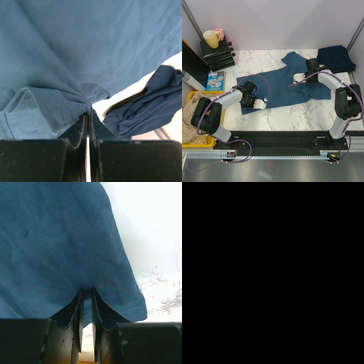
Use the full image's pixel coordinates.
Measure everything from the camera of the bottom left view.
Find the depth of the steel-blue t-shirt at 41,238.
11.8 centimeters.

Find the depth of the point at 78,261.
12.8 centimeters.

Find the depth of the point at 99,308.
9.6 centimeters.

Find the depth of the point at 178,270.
12.8 centimeters.

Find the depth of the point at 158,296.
15.0 centimeters.

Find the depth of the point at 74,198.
9.3 centimeters.

